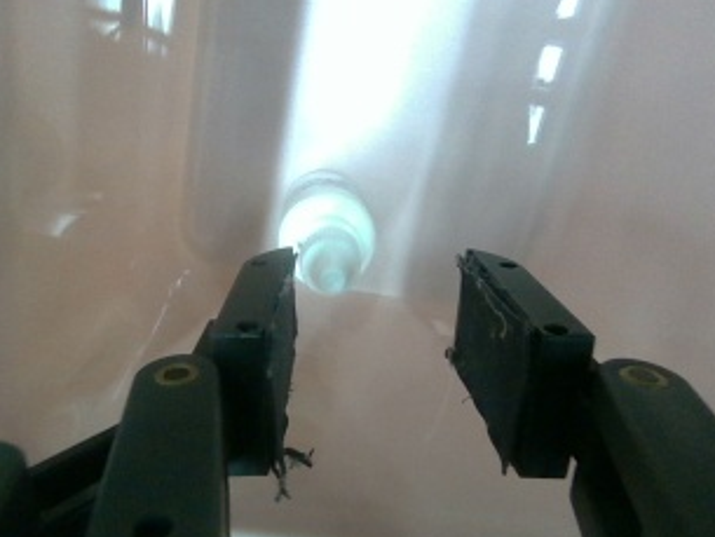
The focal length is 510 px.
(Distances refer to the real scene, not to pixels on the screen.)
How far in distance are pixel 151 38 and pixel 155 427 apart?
0.156m

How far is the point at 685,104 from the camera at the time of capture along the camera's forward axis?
194 mm

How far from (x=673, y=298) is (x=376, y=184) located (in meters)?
0.138

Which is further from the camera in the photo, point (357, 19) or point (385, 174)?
point (385, 174)

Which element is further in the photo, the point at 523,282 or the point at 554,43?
the point at 554,43

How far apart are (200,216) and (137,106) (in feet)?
0.149

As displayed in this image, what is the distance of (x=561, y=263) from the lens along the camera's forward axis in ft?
0.706

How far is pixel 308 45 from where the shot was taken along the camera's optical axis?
0.178 meters

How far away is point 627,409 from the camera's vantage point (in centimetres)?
6.6

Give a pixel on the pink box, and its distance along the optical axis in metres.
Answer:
(650, 165), 0.202 metres

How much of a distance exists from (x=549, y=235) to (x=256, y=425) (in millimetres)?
167

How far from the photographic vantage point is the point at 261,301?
0.086 metres

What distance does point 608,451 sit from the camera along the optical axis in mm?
68

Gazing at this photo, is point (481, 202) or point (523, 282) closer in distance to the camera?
point (523, 282)

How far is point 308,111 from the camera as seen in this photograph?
0.610 feet

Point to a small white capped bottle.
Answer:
(329,240)

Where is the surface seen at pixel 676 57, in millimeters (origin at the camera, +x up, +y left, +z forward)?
(75, -114, 188)

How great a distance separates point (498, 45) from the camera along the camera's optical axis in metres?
0.183

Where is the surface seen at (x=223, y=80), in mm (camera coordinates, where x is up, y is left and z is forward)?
(67, 48, 180)
